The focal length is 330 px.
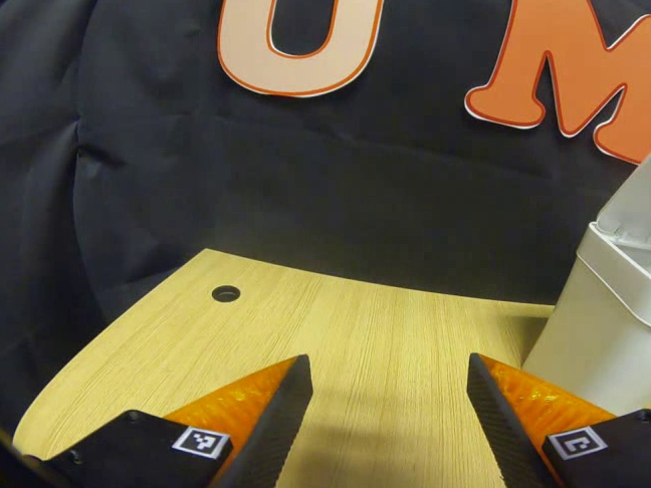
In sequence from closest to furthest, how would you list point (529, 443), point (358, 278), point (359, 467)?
point (529, 443) → point (359, 467) → point (358, 278)

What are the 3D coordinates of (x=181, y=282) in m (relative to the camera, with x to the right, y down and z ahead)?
(-0.273, 0.083, 0.559)

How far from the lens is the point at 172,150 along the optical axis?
49.9cm

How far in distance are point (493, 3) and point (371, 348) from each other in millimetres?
571

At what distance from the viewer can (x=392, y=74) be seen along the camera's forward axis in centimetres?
35.3

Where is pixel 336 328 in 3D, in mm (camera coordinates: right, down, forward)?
(13, 150, 487)

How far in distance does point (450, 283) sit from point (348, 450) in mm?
365

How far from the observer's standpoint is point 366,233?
515mm

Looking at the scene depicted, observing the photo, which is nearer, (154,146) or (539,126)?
(539,126)

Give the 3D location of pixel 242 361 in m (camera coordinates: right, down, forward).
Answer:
(-0.124, 0.188, 0.422)

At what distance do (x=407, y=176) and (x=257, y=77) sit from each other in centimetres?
27.3

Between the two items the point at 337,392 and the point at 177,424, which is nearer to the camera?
the point at 177,424

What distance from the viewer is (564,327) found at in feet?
1.00

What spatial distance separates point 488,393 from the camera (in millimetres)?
105

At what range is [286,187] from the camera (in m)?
0.50

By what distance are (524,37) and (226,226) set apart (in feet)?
1.93

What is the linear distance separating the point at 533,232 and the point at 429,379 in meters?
0.30

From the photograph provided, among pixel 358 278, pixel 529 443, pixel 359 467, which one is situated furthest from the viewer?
pixel 358 278

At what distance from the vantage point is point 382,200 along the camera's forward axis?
0.47 m

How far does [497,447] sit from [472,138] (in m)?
0.41

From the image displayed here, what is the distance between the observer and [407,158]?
0.42m

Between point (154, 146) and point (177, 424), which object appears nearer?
point (177, 424)

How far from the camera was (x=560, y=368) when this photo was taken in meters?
0.29
